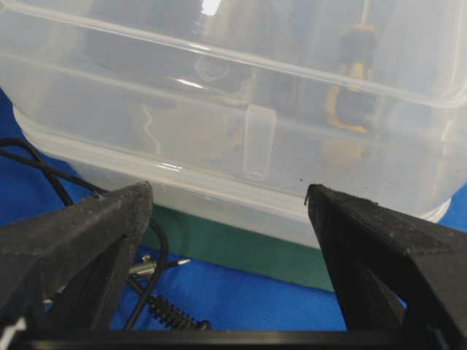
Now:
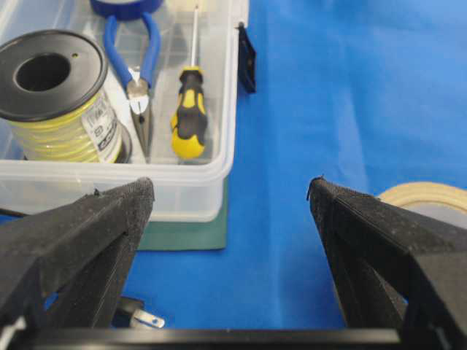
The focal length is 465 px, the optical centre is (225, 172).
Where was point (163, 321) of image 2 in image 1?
out of view
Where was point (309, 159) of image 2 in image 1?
out of view
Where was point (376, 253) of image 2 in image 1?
on the gripper
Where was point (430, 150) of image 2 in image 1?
out of view
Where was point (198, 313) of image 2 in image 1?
out of view
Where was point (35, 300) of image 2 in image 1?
on the gripper
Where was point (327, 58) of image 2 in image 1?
out of view
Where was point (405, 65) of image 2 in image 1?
out of view
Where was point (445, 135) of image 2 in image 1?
out of view
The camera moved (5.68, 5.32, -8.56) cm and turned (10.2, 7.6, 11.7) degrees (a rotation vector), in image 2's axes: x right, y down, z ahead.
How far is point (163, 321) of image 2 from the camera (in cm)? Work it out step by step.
Same point in image 1: out of view, so can't triangulate
Estimated depth ≈ 28.6 cm
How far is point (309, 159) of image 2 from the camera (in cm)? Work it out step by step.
Same point in image 1: out of view, so can't triangulate
Estimated depth ≈ 36.3 cm
